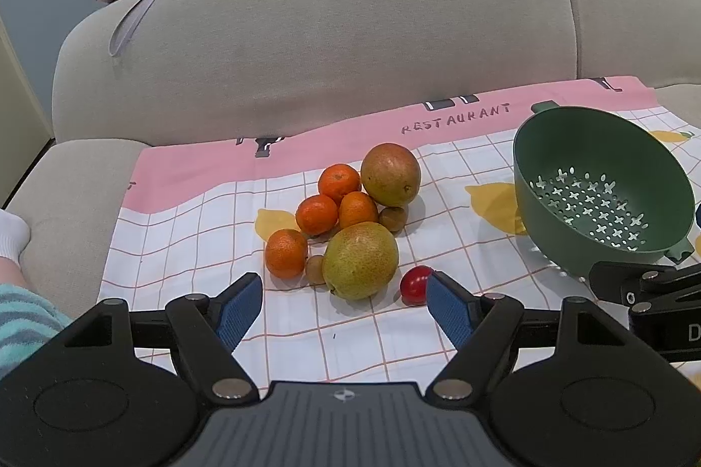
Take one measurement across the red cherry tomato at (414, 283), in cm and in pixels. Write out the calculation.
Physical span: about 3.4 cm
Edge pixels: (409, 304), (419, 265)
Span in the image = sqrt((419 - 409)^2 + (304 - 265)^2) = 40 px
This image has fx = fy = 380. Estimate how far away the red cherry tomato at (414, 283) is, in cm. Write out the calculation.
Depth = focal length * physical span / span in the image = 380 * 3.4 / 40 = 32.3 cm
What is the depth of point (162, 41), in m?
0.517
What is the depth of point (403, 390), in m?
0.060
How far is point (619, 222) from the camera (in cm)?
32.6
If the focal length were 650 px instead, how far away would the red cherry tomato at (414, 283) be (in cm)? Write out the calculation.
Depth = focal length * physical span / span in the image = 650 * 3.4 / 40 = 55.2 cm
